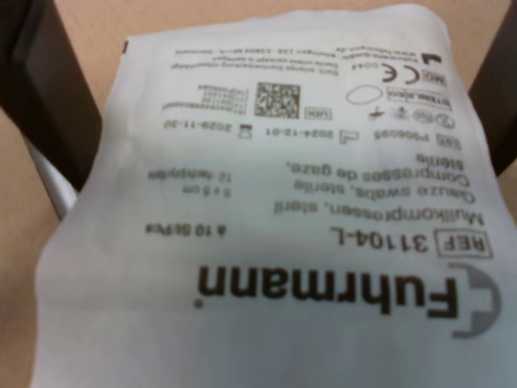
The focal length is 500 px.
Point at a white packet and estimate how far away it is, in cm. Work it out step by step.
Pixel: (266, 219)
Endpoints: (80, 196), (500, 196)
Span in pixels = 500 - 80 = 420 px
Actual span ≈ 6.8 cm
Depth = focal length · actual span / span in pixels = 500 · 6.8 / 420 = 8.1 cm
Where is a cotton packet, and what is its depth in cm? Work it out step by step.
Pixel: (283, 219)
Endpoints: (80, 196), (500, 196)
Span in pixels = 500 - 80 = 420 px
Actual span ≈ 6.8 cm
Depth = focal length · actual span / span in pixels = 500 · 6.8 / 420 = 8.1 cm
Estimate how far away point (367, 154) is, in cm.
8.4
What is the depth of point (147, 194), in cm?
7.9
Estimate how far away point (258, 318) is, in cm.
6.8
